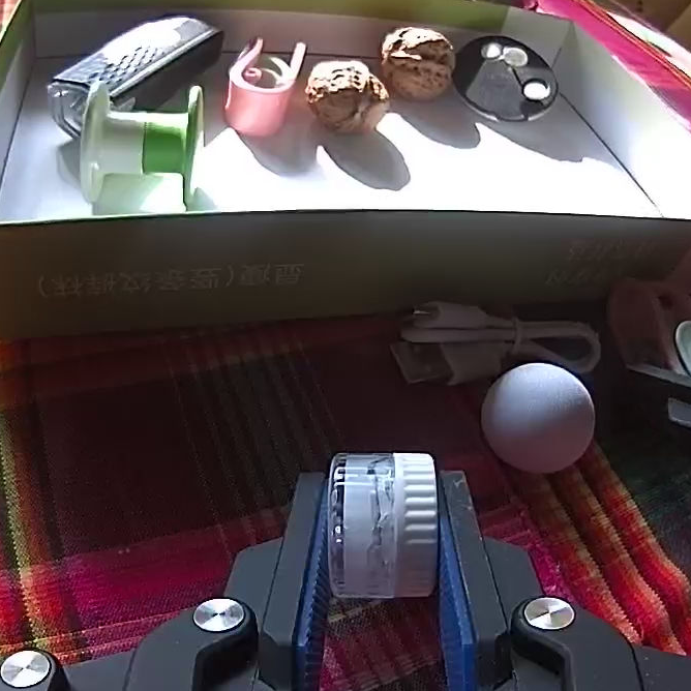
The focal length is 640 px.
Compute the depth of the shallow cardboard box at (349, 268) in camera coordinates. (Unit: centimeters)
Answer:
14.5cm.
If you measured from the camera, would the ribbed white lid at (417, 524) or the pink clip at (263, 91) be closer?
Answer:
The ribbed white lid.
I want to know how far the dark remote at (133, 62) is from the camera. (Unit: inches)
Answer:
6.9in.
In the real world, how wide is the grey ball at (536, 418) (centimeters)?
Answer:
2.5cm.
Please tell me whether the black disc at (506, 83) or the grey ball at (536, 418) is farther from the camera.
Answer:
The black disc.
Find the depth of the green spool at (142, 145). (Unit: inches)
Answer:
6.0in.
